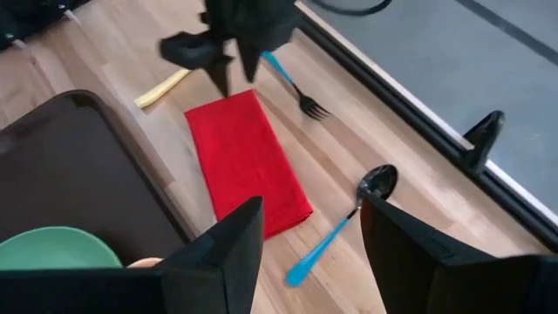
**Question:** Which of the spoon @ (x=378, y=181) or the fork @ (x=310, y=107) has the larger y coordinate if y increases upward in the image?
**Answer:** The fork.

**Question:** Of the left or right border of the picture, which does the spoon @ (x=378, y=181) sit nearer to?
**Answer:** Right.

